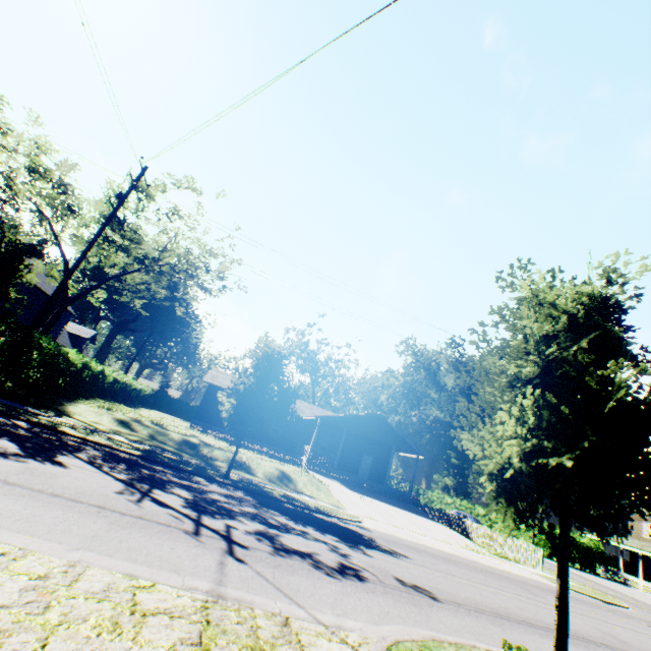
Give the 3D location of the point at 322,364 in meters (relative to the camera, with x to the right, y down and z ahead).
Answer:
(-0.49, 7.55, 62.78)

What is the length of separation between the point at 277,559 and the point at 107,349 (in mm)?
79531

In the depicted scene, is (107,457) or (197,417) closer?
(107,457)

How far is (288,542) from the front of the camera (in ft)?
25.3

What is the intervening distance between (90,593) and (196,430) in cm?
2663

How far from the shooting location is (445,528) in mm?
22734

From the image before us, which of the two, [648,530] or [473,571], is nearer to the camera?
[473,571]

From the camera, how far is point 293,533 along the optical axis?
8.72m

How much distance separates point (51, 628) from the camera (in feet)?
8.95

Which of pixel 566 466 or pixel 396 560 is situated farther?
pixel 396 560

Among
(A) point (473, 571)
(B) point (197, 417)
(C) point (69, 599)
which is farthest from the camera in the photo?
(B) point (197, 417)

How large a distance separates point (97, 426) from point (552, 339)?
18.8m

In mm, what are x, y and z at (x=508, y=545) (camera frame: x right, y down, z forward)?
(12455, 15022, 22203)

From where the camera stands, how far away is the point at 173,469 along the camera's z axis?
12.1m

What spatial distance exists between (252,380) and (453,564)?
10.4 metres

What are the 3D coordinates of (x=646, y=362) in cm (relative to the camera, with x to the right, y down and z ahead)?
(512, 59, 520)

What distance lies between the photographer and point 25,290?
28.8 m

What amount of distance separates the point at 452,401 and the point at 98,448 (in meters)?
71.7

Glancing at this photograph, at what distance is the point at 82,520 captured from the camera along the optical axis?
5.09m

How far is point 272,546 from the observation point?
7004 millimetres

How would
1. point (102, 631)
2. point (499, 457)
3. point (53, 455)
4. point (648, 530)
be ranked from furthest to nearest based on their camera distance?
1. point (648, 530)
2. point (53, 455)
3. point (499, 457)
4. point (102, 631)

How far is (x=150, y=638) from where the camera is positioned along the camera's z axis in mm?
3016

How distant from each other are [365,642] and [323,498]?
15.4 m
